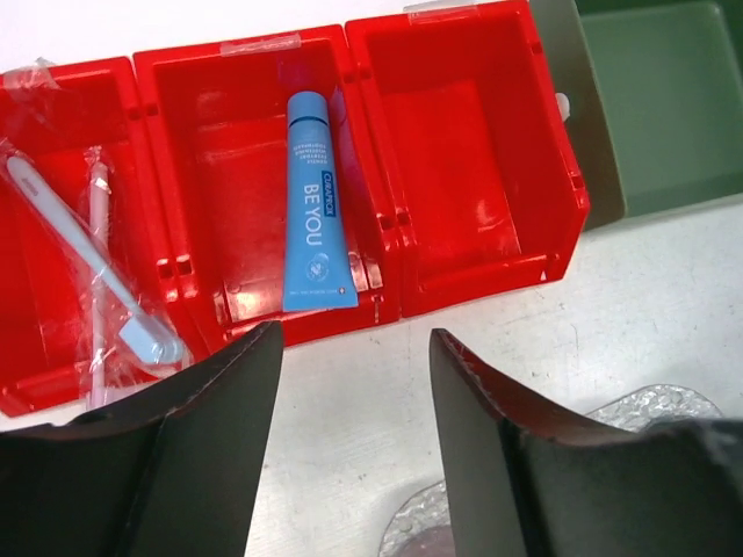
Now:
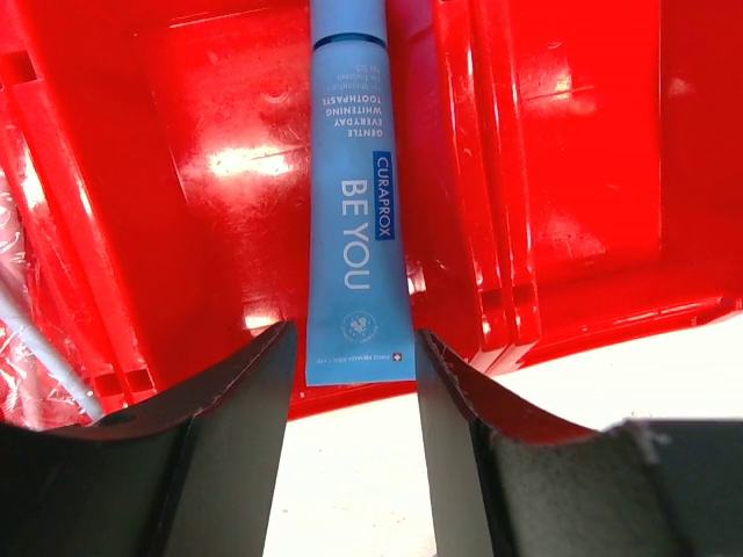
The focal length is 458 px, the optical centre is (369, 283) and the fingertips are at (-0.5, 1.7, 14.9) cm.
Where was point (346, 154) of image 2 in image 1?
[306, 173]
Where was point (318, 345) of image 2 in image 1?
[291, 283]
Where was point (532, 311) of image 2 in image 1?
[410, 230]
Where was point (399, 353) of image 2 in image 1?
[343, 287]
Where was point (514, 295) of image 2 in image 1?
[399, 222]
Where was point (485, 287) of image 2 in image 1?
[382, 217]
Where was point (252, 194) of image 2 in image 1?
[251, 214]
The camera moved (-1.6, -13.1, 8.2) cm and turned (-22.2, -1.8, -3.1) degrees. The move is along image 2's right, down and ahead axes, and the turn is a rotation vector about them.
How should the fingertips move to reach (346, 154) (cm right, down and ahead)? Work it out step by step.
Same point in image 1: (306, 173)
Lens distortion: small
Corrected for the turn = (306, 173) rotated by (22.2, 1.8, 3.1) degrees = (322, -49)
Disparity in y = -49 − 154 = -203 px
Pixels from centre = -49 − 283 = -332 px
Depth = (focal length × move down − pixels from centre × move ahead) / disparity = (458 × (-13.1) − (-332) × 8.2) / (-203) = (-5999.8 − (-2722.4)) / (-203) = -3277.4 / (-203) = 16.1 cm
Right of the camera = (x − centre x) × depth / focal length = (346 − 369) × 16.1 / 458 = -0.8 cm
Down from the camera = (y − centre y) × depth / focal length = (154 − 283) × 16.1 / 458 = -4.5 cm
Offset = (right, down, depth) − fingertips = (-0.8, -4.5, 16.1) − (-0.5, 1.7, 14.9) = (-0.3, -6.2, 1.2) cm
If I closed now, would that point be between the fingertips? no
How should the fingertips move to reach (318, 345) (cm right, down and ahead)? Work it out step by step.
Same point in image 1: (291, 283)
Lens distortion: small
Corrected for the turn = (291, 283) rotated by (22.2, 1.8, 3.1) degrees = (305, 92)
Disparity in y = 92 − 345 = -253 px
Pixels from centre = 92 − 283 = -191 px
Depth = (focal length × move down − pixels from centre × move ahead) / disparity = (458 × (-13.1) − (-191) × 8.2) / (-253) = (-5999.8 − (-1566.2)) / (-253) = -4433.6 / (-253) = 17.5 cm
Right of the camera = (x − centre x) × depth / focal length = (318 − 369) × 17.5 / 458 = -1.9 cm
Down from the camera = (y − centre y) × depth / focal length = (345 − 283) × 17.5 / 458 = 2.4 cm
Offset = (right, down, depth) − fingertips = (-1.9, 2.4, 17.5) − (-0.5, 1.7, 14.9) = (-1.4, 0.7, 2.6) cm
If I closed now, would that point be between the fingertips? no
